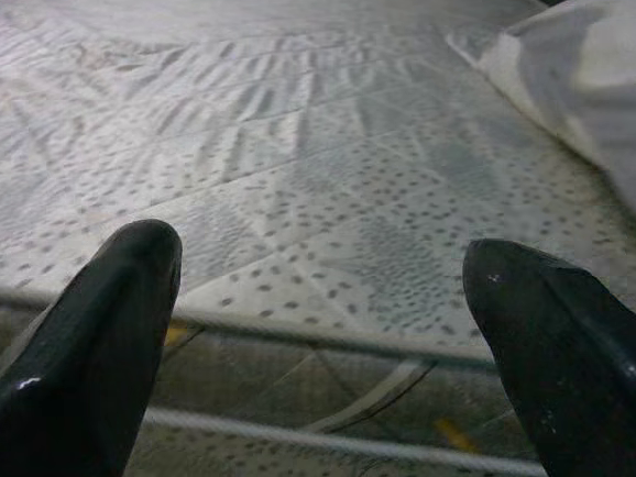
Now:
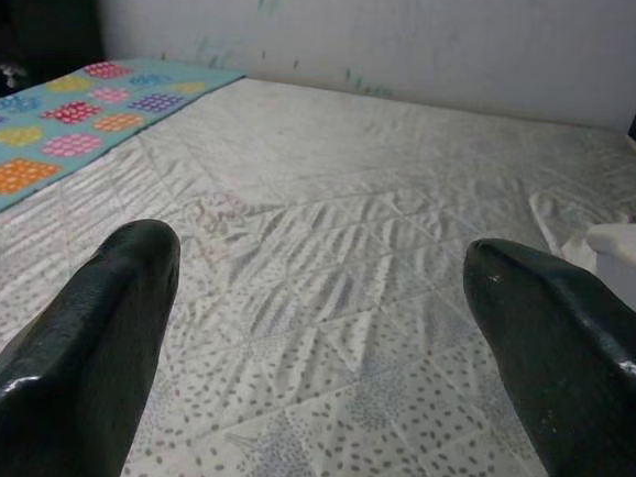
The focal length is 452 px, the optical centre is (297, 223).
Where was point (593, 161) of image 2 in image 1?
[498, 9]
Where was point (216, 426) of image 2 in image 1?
[123, 211]
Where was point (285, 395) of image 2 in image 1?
[209, 178]
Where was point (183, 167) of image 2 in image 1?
[53, 23]
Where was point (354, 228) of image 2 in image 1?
[268, 56]
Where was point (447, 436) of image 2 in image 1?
[403, 191]
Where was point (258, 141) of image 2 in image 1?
[145, 2]
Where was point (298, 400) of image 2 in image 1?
[226, 180]
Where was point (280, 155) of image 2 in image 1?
[173, 11]
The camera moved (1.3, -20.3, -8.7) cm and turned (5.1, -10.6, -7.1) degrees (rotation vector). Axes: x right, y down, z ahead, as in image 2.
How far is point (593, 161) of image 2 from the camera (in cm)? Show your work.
Match in image 1: (498, 9)
Lens distortion: small
With the camera's turn undone = (498, 9) rotated by (-5.1, 10.6, 7.1) degrees = (624, 69)
Shift in y = 69 - 161 = -92 px
Pixels from centre = 69 - 223 = -154 px
Depth = (focal length * move down - pixels from centre * move ahead) / shift = (452 * (-20.3) - (-154) * (-8.7)) / (-92) = (-9175.6 - 1339.8) / (-92) = -10515.4 / (-92) = 114.3 cm
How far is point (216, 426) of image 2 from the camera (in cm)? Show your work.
Match in image 1: (123, 211)
Lens distortion: small
With the camera's turn undone = (123, 211) rotated by (-5.1, 10.6, 7.1) degrees = (214, 236)
Shift in y = 236 - 426 = -190 px
Pixels from centre = 236 - 223 = 13 px
Depth = (focal length * move down - pixels from centre * move ahead) / shift = (452 * (-20.3) - 13 * (-8.7)) / (-190) = (-9175.6 - (-113.1)) / (-190) = -9062.5 / (-190) = 47.7 cm
